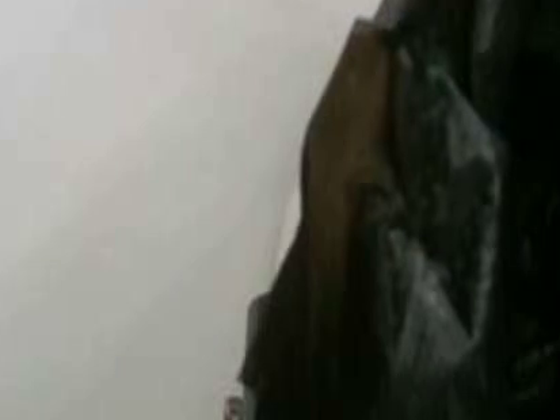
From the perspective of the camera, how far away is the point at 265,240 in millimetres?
241

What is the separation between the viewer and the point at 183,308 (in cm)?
23.1

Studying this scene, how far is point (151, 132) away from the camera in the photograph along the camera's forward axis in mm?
239

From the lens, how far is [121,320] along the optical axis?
0.226 metres

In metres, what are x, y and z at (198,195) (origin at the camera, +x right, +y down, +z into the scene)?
(-0.029, -0.004, 0.238)

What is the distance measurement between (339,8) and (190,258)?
9.2cm

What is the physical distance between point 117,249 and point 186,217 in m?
0.025

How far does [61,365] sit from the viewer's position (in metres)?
0.220

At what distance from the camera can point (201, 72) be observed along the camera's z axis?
0.804 ft

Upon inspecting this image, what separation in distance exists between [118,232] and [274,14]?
8.4 centimetres

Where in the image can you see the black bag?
(414,338)

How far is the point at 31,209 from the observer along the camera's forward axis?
0.227 metres

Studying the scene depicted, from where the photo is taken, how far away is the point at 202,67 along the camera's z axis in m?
0.246

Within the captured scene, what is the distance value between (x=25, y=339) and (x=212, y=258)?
66mm

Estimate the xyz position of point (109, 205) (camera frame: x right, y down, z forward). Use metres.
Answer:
(-0.059, -0.001, 0.232)
